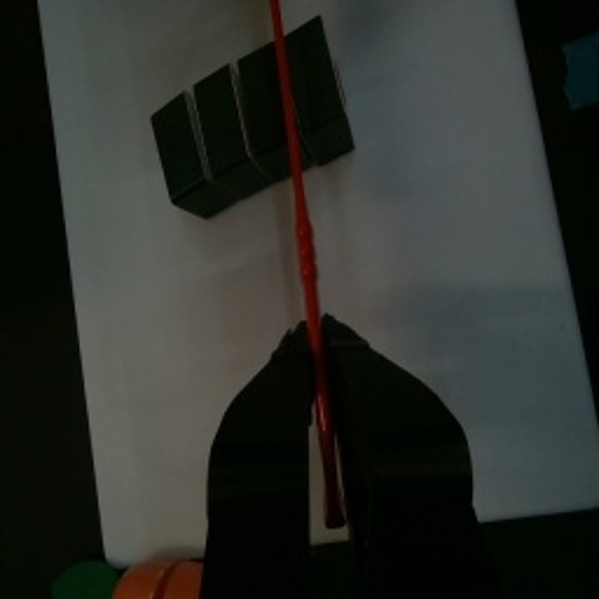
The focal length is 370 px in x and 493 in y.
(1) Camera distance of the spot at (1, 424)?
Solution: 24.6 cm
(2) At what distance from the camera does the spot at (94, 551) appear?
Solution: 23.0 cm
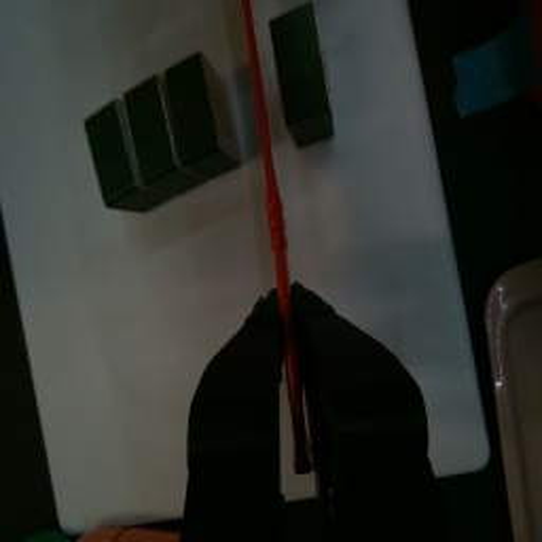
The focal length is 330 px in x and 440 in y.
(3) Camera distance of the spot at (26, 373)?
Solution: 24.0 cm
(4) At what distance from the camera does the spot at (151, 312) appear?
Solution: 21.5 cm
